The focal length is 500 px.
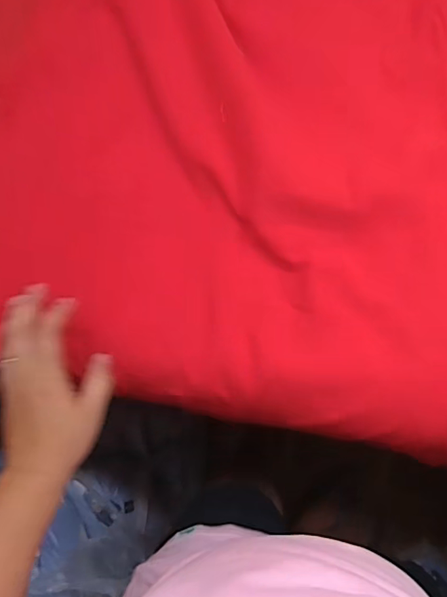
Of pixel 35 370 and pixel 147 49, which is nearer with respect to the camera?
pixel 35 370

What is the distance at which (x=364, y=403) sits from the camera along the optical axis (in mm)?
495

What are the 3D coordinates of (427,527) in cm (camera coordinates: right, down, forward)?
(54.5, 61.5, 117.7)

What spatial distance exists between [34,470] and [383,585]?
31.1 cm

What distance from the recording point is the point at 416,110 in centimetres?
50.0

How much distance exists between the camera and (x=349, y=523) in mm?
1237

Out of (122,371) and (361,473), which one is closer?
(122,371)

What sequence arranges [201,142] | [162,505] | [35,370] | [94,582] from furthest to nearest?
[162,505] > [94,582] > [201,142] > [35,370]

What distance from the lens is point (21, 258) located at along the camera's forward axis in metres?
0.566

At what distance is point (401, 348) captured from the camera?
0.483 metres

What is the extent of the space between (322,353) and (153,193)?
238 mm

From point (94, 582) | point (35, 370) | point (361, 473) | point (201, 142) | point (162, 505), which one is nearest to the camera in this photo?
point (35, 370)

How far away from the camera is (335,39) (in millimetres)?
519

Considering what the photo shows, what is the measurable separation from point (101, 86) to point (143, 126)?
2.18 inches

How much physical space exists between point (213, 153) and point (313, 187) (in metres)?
0.106

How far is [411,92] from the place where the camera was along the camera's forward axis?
504mm

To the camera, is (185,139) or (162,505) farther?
(162,505)

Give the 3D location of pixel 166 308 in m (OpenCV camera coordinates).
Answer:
(-0.057, 0.018, 0.550)

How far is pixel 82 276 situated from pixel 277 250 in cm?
20.9

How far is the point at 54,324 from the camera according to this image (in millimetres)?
492

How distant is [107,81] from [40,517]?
423 millimetres

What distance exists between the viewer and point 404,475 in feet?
4.069

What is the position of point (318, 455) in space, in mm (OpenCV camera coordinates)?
(264, 440, 1292)
